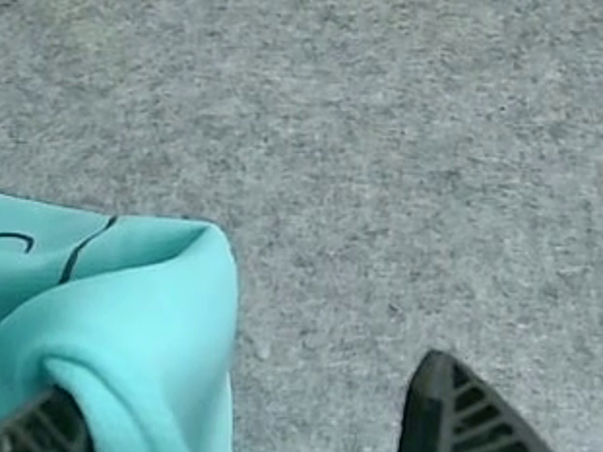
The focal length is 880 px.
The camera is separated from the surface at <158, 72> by 31.2 cm.
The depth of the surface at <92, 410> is 11.3 cm.
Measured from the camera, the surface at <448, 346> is 27.1 cm away.
